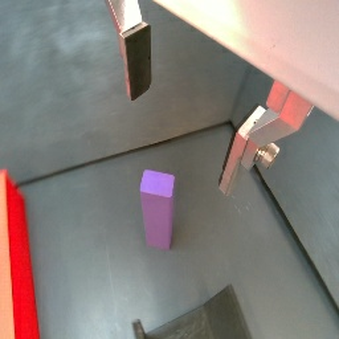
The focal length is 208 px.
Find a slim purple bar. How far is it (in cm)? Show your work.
Position in the image: (158, 209)
Opposite edges: (142, 209), (172, 210)
Size in the image = √((172 − 142)² + (210 − 209)²) = 30 px
Real size ≈ 3.3 cm
Depth = focal length × real size ÷ size in the image = 208 × 3.3 ÷ 30 = 22.9 cm
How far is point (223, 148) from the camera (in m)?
0.367
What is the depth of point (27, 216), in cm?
30.3
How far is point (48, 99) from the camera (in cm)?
31.5
